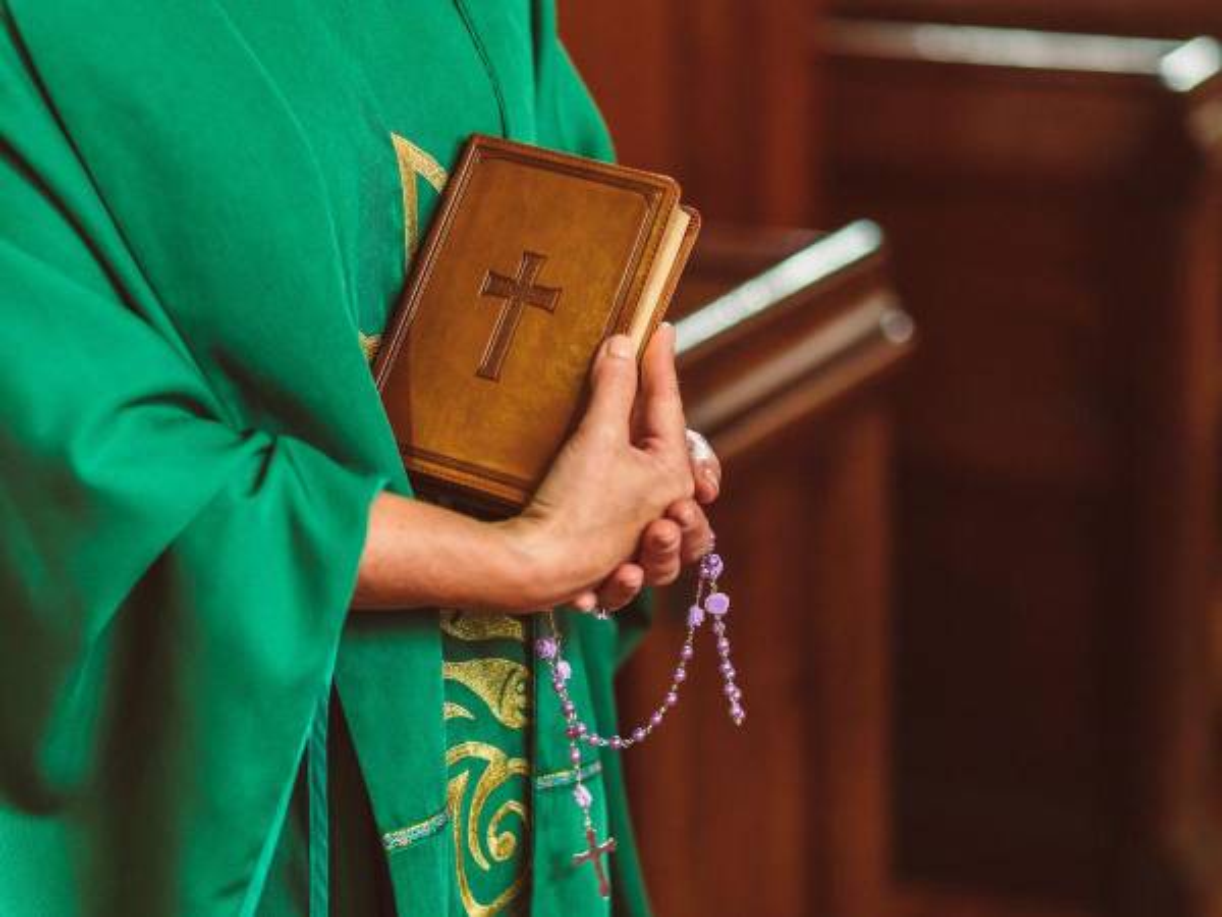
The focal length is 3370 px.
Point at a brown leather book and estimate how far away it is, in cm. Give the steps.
Position in the image: (522, 312)
Edges: (420, 492), (607, 166)
Span in the image = sqrt((607 - 420)^2 + (492 - 166)^2) = 376 px
Physical span: about 17.5 cm
Depth = focal length * physical span / span in the image = 3370 * 17.5 / 376 = 156.8 cm
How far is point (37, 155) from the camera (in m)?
1.425
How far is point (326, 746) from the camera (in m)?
1.564
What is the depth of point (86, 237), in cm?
144.8
